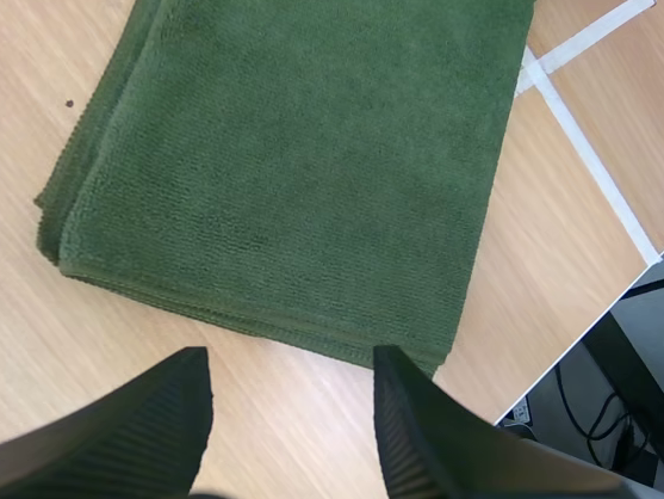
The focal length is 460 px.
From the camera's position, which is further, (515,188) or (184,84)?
(515,188)

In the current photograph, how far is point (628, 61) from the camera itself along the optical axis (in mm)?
305

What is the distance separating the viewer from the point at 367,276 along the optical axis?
8.71 inches

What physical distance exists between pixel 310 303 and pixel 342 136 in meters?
0.081

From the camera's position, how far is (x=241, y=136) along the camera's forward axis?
0.685 ft

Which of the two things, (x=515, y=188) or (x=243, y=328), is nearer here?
(x=243, y=328)

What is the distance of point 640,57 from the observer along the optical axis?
0.308 meters

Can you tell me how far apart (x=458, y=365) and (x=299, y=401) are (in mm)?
87

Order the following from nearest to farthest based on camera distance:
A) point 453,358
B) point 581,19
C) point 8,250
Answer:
1. point 8,250
2. point 453,358
3. point 581,19

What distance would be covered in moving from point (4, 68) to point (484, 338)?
0.865ft

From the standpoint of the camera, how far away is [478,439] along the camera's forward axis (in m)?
0.067

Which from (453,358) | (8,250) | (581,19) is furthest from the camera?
(581,19)

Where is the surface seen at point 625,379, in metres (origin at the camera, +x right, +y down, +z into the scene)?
(0.613, 0.271, 0.949)

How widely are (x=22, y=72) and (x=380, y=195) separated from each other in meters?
0.169

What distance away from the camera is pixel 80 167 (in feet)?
0.647

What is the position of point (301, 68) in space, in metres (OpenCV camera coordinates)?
(-0.015, -0.086, 0.220)

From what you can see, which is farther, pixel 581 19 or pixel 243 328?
pixel 581 19

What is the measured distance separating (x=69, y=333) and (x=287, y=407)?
0.331ft

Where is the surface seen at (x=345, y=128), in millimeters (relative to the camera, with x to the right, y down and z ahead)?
(6, -59, 224)

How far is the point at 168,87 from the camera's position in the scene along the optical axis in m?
0.199

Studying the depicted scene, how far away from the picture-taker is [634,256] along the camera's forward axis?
11.27 inches

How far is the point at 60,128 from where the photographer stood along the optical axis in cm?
20.5

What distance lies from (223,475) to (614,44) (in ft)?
1.149
